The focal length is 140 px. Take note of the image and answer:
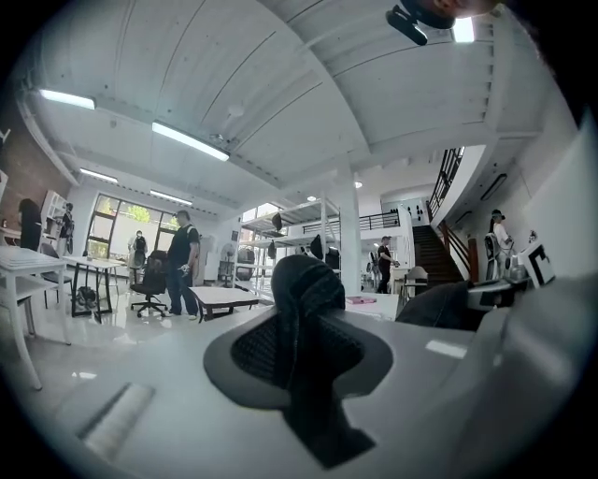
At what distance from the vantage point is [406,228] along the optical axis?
9.528 feet

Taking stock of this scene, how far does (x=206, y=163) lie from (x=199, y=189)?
1.247 m

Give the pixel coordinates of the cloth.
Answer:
(302, 309)

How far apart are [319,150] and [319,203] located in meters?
1.099

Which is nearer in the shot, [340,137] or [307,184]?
[340,137]

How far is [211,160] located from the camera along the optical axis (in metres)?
2.282

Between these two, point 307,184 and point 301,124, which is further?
point 307,184

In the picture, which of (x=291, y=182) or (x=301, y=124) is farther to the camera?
(x=291, y=182)

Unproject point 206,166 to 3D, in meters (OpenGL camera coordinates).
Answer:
(-1.838, 1.434, -2.450)

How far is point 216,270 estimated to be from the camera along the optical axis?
4.841m

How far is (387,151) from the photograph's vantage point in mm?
1666

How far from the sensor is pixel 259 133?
177.6 centimetres

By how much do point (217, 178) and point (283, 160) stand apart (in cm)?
166.2

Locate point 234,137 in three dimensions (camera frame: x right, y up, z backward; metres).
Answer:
(-0.942, 1.522, -1.815)

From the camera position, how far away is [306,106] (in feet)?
4.434

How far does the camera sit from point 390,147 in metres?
1.637

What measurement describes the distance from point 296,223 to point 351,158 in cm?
147.9

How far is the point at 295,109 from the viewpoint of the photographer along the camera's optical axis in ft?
4.615
